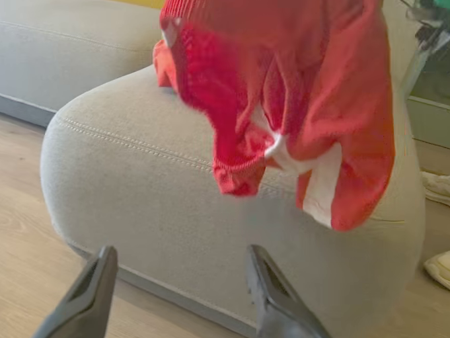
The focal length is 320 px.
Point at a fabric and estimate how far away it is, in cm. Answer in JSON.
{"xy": [135, 199], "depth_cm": 45.5}
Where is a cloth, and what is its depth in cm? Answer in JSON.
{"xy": [302, 90], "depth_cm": 23.6}
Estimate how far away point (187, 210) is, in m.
0.433
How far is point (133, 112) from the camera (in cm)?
47.0
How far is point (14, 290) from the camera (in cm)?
61.9
